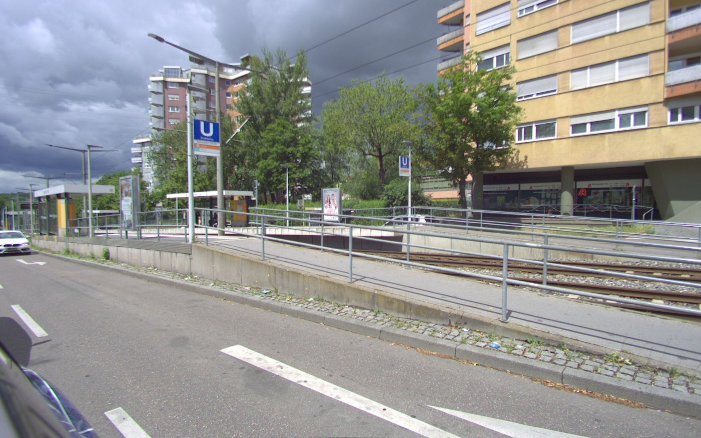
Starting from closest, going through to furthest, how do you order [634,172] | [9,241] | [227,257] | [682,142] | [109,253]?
[227,257] → [109,253] → [682,142] → [9,241] → [634,172]

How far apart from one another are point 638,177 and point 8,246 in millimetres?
38380

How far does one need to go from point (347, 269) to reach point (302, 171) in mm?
43680

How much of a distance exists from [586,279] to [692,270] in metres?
3.20

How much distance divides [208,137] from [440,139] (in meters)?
16.8

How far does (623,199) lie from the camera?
24262mm

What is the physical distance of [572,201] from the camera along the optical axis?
929 inches

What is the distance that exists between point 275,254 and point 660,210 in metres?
26.1

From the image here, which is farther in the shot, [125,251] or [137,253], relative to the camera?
[125,251]

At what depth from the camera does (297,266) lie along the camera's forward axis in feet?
22.7

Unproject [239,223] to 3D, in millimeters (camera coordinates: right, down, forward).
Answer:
(-8118, 412, 28056)

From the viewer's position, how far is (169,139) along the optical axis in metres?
61.4

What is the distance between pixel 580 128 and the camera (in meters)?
22.6

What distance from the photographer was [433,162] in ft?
83.3

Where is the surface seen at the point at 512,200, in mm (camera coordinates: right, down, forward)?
(13278, -1319, 28863)

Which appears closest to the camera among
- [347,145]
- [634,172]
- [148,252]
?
[148,252]

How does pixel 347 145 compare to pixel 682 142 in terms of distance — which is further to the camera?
pixel 347 145

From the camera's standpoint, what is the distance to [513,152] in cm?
2504

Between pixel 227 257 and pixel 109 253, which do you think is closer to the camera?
pixel 227 257

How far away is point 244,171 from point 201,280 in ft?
143

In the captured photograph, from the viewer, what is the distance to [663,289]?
6558 millimetres

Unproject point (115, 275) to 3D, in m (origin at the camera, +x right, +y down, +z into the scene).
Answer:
(-7.04, 1.70, 11.17)

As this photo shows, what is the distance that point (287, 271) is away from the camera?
21.6 ft
